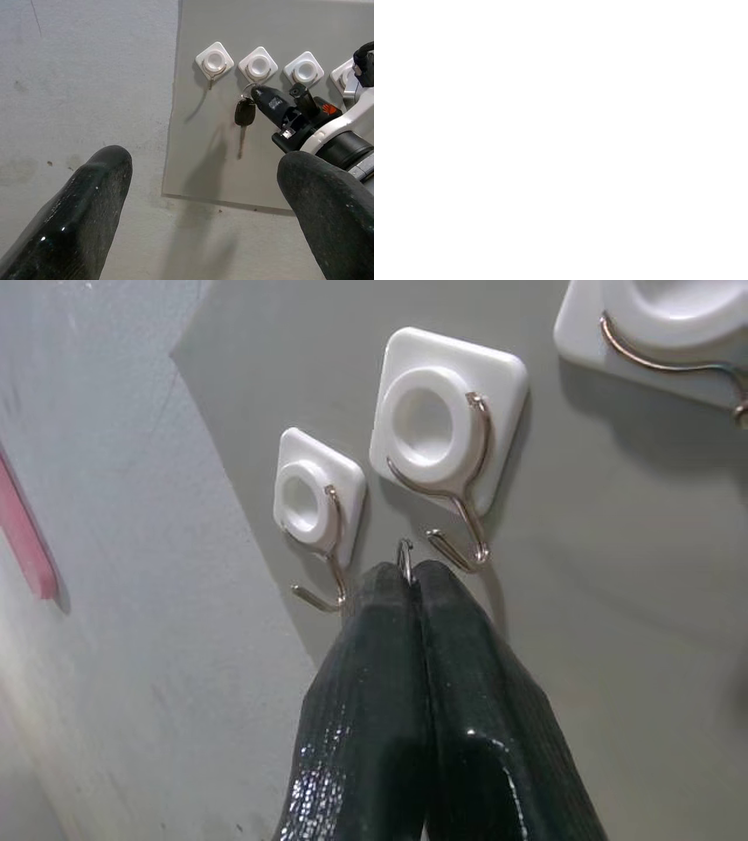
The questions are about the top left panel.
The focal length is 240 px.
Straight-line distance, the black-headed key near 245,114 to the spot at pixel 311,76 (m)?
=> 0.099 meters
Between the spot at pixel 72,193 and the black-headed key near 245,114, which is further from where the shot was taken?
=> The black-headed key near 245,114
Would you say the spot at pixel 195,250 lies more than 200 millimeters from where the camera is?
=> Yep
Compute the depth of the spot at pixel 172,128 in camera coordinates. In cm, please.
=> 35.0 centimeters
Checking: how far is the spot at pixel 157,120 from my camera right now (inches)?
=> 13.8 inches
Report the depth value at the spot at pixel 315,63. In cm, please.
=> 31.4 centimeters
